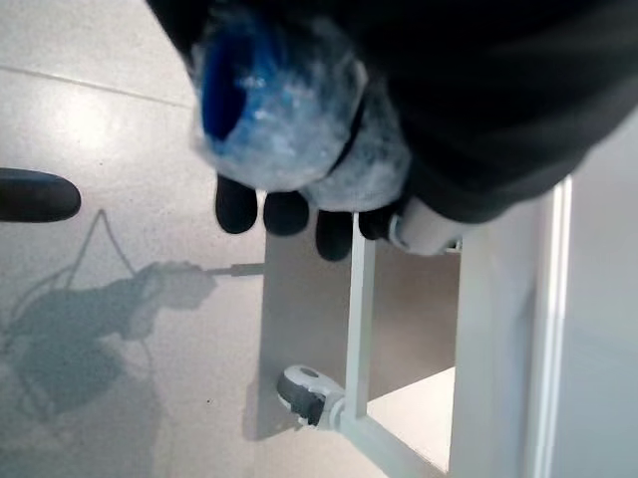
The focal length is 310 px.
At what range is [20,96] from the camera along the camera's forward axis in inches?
16.18

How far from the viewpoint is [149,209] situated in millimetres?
504

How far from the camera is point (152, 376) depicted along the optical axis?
521 mm

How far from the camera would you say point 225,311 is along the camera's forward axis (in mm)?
586

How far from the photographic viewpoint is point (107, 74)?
18.35 inches

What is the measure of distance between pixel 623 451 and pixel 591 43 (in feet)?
0.88

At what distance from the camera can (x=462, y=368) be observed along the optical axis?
10.89 inches

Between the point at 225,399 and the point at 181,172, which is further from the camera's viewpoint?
the point at 225,399

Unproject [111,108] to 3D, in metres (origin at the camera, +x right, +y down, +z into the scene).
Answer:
(-0.321, -0.224, 0.470)

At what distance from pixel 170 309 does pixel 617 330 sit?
1.837 feet

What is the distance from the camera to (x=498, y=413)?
0.820ft

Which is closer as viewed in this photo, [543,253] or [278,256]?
[543,253]

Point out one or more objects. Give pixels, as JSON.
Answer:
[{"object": "crank handle", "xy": [270, 100]}, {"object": "small caster", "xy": [304, 393]}]

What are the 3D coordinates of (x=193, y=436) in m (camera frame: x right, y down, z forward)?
(-0.238, 0.328, 0.568)

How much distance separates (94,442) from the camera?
480mm

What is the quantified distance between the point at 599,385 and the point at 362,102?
0.808 ft

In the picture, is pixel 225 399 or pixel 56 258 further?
pixel 225 399

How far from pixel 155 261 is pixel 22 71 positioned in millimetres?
304
